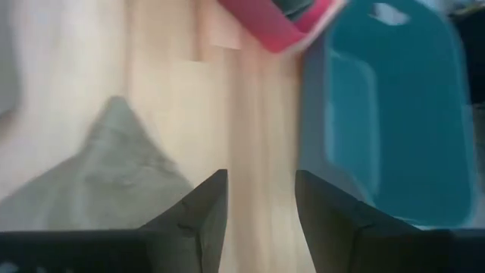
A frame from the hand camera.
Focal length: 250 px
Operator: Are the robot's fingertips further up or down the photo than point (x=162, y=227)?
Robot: up
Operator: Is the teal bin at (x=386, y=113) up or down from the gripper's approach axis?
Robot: down
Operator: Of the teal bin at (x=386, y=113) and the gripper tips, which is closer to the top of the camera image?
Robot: the teal bin at (x=386, y=113)
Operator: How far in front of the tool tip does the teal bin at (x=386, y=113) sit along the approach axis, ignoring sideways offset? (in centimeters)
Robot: 28.7 centimeters
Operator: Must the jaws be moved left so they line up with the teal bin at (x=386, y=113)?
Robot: no
